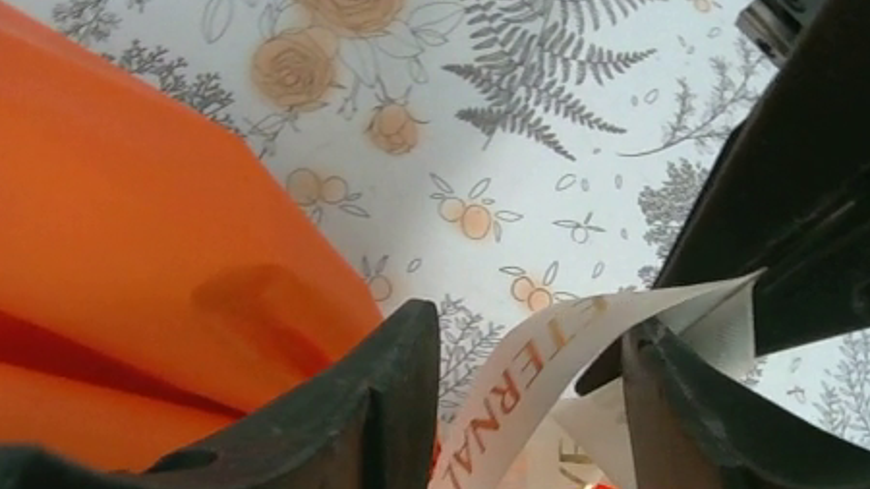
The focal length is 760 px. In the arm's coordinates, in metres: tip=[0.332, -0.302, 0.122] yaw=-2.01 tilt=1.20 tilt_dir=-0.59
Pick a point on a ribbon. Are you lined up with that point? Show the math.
Ribbon: pixel (492, 435)
Where the gripper would land if lowered straight down: (528, 319)
Gap right in the picture ≈ -0.008 m
Gap up in the picture ≈ -0.023 m
Picture right, in the arm's axes = (cos(yaw), sin(yaw)) = (cos(-2.01), sin(-2.01)) = (-0.425, -0.905)
Picture up, in the arm's axes = (-sin(yaw), cos(yaw)) = (0.905, -0.425)
Move = gap right × picture right + gap up × picture up = -0.008 × (-0.425, -0.905) + (-0.023) × (0.905, -0.425) = (-0.017, 0.017) m
Target = tip + move = (0.332, -0.302) + (-0.017, 0.017) = (0.315, -0.285) m
Distance to move = √((-0.017)² + 0.017²) = 0.024 m
Lined up (within 0.02 m)? 0.024 ≥ 0.02, so no
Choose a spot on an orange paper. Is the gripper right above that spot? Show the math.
Orange paper: pixel (86, 242)
Where the gripper would land if lowered straight down: (528, 319)
Gap right in the picture ≈ -0.086 m
Gap up in the picture ≈ 0.016 m
Picture right, in the arm's axes = (cos(yaw), sin(yaw)) = (cos(-2.01), sin(-2.01)) = (-0.425, -0.905)
Picture up, in the arm's axes = (-sin(yaw), cos(yaw)) = (0.905, -0.425)
Move = gap right × picture right + gap up × picture up = -0.086 × (-0.425, -0.905) + 0.016 × (0.905, -0.425) = (0.051, 0.071) m
Target = tip + move = (0.332, -0.302) + (0.051, 0.071) = (0.383, -0.231) m
Distance to move = √(0.051² + 0.071²) = 0.087 m
Lined up (within 0.02 m)? 0.087 ≥ 0.02, so no
